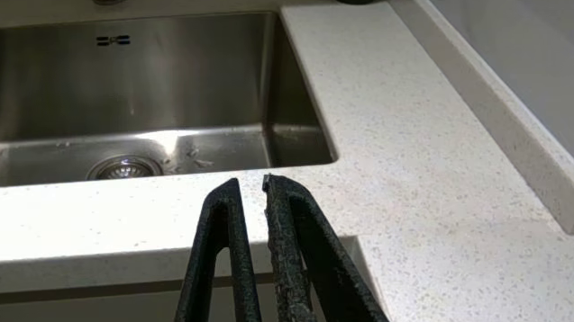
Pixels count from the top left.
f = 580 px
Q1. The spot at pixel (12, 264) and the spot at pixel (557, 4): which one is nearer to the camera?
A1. The spot at pixel (12, 264), by the look of it.

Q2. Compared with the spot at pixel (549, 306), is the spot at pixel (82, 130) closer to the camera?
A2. No.

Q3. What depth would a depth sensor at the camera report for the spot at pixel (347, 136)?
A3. 62.2 cm from the camera.

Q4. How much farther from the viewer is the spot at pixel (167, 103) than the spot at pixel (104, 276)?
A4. 47.1 cm behind.

